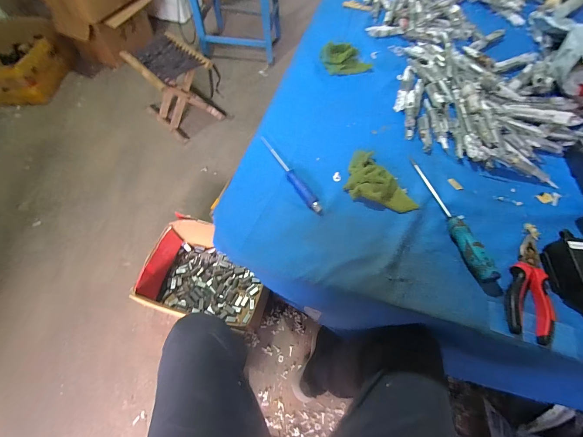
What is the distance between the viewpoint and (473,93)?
54.5 cm

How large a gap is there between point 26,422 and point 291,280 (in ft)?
3.398

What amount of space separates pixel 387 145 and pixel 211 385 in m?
0.529

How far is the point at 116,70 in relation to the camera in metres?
1.504

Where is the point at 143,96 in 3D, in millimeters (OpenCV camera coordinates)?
(-794, -652, 1456)

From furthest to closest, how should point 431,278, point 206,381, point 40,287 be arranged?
point 40,287
point 206,381
point 431,278

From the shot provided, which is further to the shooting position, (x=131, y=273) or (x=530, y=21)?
(x=131, y=273)

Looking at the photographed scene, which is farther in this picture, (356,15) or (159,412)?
(356,15)

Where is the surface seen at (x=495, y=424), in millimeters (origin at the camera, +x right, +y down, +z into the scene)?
(560, 566, 744)

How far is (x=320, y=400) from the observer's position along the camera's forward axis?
849 millimetres

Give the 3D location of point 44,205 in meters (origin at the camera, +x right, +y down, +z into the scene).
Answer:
(-1.029, -0.053, 1.130)

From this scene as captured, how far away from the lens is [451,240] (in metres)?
0.424

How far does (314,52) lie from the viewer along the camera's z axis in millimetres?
661

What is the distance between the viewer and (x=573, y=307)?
382 millimetres

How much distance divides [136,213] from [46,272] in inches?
16.26

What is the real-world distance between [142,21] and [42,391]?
1.894 m

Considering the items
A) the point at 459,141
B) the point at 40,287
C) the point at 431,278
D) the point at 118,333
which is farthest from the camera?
the point at 40,287

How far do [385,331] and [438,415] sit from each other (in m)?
0.163

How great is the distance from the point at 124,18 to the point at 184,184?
106.8cm

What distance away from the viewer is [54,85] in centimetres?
143.2

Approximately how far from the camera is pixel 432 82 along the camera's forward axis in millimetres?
593

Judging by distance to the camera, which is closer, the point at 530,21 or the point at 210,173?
the point at 530,21

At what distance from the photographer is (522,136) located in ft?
1.676
